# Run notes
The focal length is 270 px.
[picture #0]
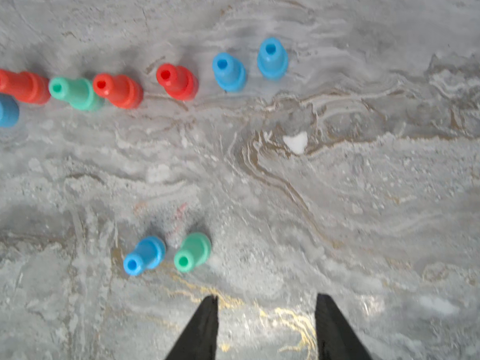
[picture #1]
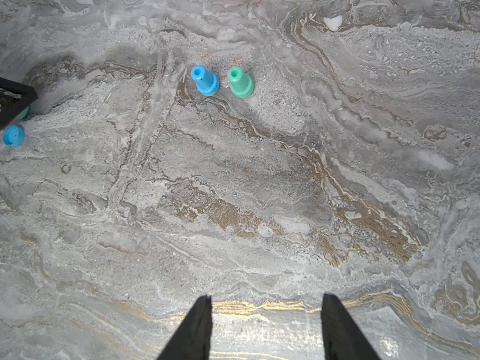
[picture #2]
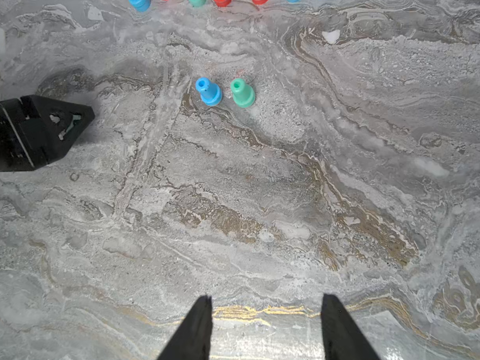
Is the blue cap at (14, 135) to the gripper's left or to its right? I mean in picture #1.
left

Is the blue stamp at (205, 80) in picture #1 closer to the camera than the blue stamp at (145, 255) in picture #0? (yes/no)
No.

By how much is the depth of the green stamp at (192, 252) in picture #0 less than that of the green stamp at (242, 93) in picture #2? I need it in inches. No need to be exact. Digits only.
3

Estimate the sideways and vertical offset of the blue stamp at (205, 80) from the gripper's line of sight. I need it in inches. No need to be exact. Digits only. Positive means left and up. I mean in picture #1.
[+3, +1]

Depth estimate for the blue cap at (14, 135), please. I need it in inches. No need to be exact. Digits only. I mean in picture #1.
14

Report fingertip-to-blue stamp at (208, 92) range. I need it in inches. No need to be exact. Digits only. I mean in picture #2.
10

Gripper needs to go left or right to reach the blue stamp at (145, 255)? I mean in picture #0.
left

